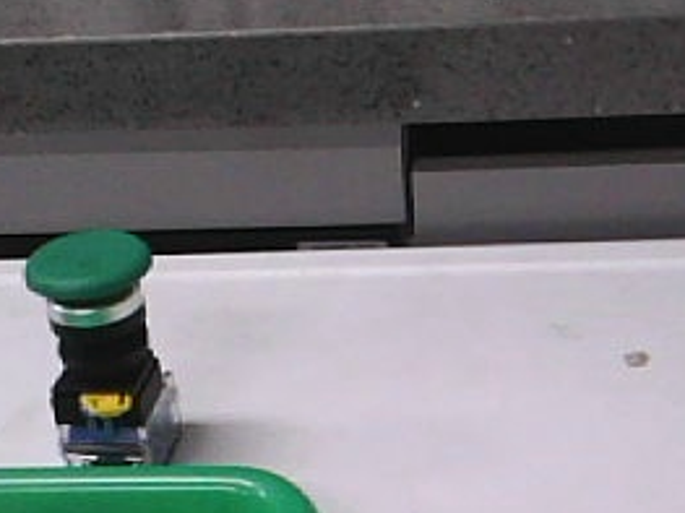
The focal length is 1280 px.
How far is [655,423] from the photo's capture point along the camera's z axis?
0.421 m

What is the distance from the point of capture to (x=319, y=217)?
0.556 metres

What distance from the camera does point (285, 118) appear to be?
0.514 m

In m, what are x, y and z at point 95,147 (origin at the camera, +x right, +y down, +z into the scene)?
(-0.102, -0.045, 0.539)

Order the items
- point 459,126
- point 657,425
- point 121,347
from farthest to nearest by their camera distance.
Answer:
point 459,126
point 657,425
point 121,347

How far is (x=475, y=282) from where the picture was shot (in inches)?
20.26

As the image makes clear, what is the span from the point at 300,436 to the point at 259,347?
61 mm

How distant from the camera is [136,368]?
0.397 metres

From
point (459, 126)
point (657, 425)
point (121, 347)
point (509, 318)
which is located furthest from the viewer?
point (459, 126)

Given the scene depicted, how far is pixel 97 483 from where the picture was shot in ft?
1.214

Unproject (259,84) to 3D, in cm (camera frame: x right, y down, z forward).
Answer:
(-3.2, -6.7, 50.9)

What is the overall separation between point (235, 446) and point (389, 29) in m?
0.172

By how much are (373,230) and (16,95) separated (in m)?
0.157

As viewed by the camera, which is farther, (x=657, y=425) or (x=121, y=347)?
(x=657, y=425)

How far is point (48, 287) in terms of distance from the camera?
0.379 metres

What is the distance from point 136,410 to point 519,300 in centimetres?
17.2

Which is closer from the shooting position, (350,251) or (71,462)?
(71,462)

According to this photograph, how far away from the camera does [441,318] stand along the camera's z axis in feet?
1.614

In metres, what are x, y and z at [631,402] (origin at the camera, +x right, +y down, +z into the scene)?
(0.098, 0.050, 0.433)

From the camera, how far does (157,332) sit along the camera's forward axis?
19.75 inches

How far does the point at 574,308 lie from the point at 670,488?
115 mm

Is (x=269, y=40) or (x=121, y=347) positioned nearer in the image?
(x=121, y=347)

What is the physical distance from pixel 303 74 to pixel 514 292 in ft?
0.389
